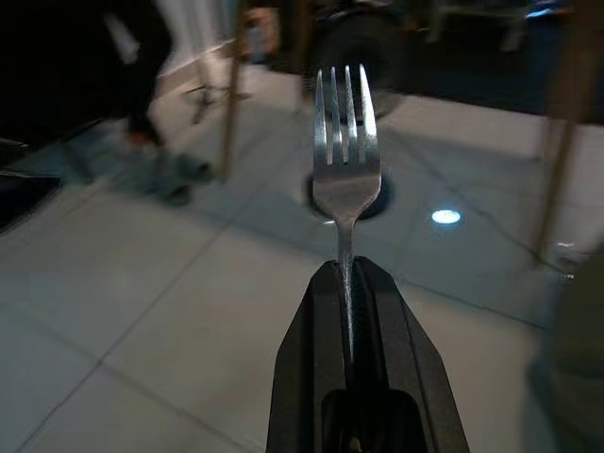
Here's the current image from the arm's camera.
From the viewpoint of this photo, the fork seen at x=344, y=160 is 5.0 inches away.
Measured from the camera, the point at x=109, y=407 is 32.3 inches away.
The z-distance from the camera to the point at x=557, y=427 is 31.2 inches.
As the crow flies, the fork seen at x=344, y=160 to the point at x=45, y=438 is 38.4 inches.
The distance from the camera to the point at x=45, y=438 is 31.1 inches.
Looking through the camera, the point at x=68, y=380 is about 34.0 inches away.
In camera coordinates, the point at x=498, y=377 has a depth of 32.4 inches.
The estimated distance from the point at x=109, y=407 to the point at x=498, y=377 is 32.9 inches.
